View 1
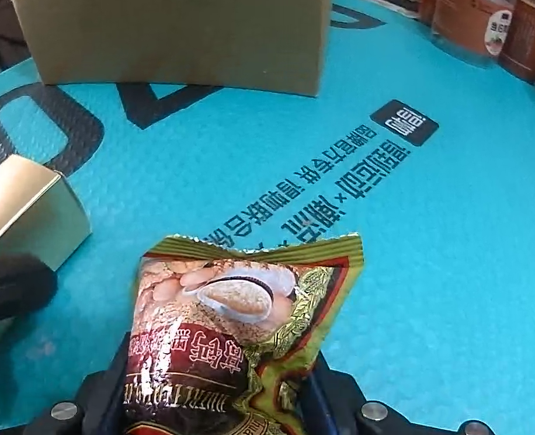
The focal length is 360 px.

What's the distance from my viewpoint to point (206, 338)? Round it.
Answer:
It's roughly 8 cm from the lens.
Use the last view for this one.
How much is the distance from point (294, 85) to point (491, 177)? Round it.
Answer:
Close to 14 cm.
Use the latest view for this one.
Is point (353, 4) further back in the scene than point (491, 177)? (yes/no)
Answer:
yes
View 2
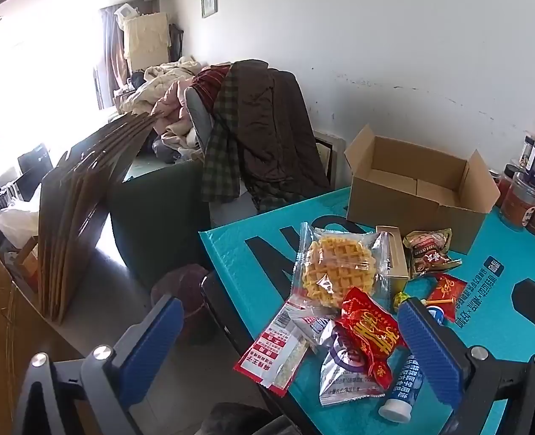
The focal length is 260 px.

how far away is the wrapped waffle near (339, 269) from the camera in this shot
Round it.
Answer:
Around 28 cm.
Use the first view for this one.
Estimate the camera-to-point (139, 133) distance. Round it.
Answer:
I'd estimate 20 cm.
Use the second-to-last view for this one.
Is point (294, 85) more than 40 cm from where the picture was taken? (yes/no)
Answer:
no
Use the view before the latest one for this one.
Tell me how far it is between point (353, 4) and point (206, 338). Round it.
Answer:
Estimated: 45 cm.
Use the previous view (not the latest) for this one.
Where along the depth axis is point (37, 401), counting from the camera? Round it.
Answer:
10 cm or so.
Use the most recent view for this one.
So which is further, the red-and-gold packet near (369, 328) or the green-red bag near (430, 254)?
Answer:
the green-red bag
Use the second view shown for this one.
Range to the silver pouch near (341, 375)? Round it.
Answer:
I'd estimate 19 cm.
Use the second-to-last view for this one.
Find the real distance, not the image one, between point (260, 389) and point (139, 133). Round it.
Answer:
~17 cm
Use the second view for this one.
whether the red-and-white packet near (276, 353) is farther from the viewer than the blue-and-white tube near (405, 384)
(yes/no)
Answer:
yes
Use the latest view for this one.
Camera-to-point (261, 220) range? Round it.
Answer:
Somewhere near 43 cm.
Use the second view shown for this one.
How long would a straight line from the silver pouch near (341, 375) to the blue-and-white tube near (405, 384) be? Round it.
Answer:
7 cm or so.
